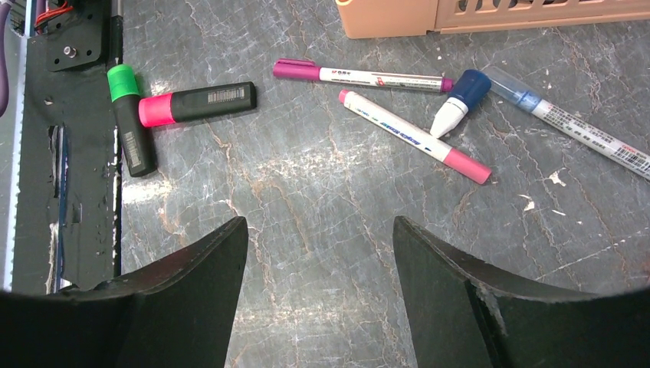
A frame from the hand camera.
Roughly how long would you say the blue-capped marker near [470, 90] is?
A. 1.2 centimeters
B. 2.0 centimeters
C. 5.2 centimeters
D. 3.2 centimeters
C. 5.2 centimeters

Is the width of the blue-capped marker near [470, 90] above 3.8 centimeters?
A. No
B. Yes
A. No

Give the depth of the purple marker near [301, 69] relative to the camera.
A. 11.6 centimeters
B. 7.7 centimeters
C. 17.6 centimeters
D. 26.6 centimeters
D. 26.6 centimeters

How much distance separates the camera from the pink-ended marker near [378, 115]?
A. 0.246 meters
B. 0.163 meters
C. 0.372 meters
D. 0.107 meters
A. 0.246 meters

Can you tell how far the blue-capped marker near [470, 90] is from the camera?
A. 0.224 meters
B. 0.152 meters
A. 0.224 meters

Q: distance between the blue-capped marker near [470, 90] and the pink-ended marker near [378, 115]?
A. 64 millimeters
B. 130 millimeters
A. 64 millimeters

